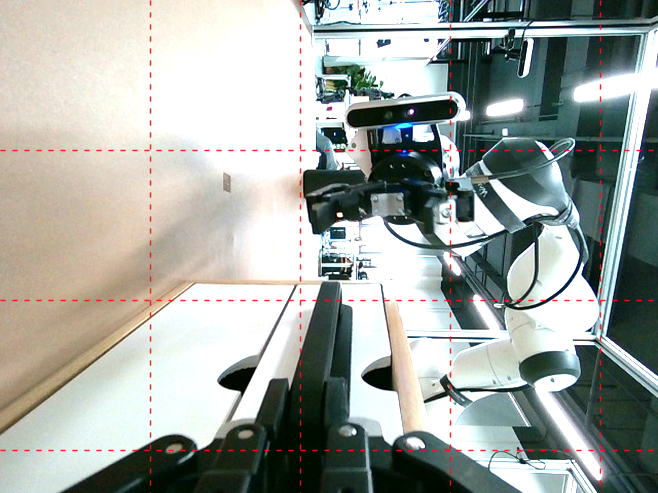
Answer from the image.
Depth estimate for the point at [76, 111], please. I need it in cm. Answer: Approximately 24.3 centimeters.
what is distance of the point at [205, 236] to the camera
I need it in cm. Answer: Looks like 45.3 centimeters.
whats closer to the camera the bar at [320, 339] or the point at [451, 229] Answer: The bar at [320, 339] is closer to the camera.
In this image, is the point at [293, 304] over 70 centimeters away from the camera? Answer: no
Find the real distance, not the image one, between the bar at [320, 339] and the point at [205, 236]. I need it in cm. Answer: Somewhere around 29.8 centimeters.
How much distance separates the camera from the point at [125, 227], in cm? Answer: Roughly 29.8 centimeters from the viewpoint.
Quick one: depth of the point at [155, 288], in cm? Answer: Depth: 34.5 centimeters.
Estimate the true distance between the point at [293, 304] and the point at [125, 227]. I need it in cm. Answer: It comes to 14.2 centimeters.
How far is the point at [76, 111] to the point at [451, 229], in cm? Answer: About 39.1 centimeters.
